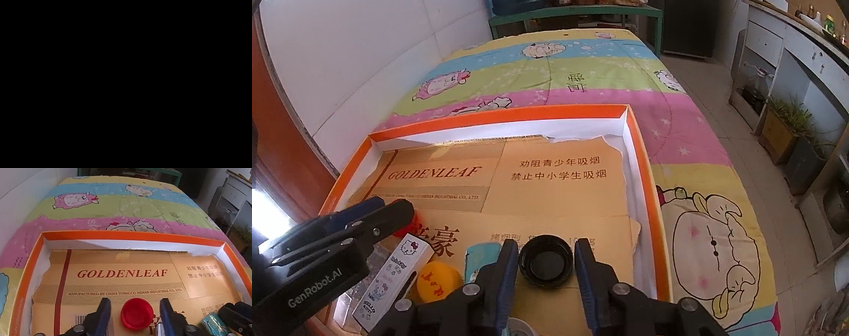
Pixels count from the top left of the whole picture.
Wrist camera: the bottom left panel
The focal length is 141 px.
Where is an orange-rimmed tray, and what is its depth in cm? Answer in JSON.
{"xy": [129, 237], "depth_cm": 18.5}
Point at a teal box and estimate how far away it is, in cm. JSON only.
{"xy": [214, 323], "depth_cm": 12.6}
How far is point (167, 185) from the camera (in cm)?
52.1
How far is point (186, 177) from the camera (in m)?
1.766
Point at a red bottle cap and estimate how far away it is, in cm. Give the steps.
Position in the image: (137, 317)
Edge pixels: (120, 320), (152, 307)
Span in the image = √((152 - 120)² + (320 - 307)²) = 35 px
Real span ≈ 3.2 cm
Distance = focal length · real span / span in the image = 141 · 3.2 / 35 = 12.9 cm
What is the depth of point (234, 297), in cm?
17.3
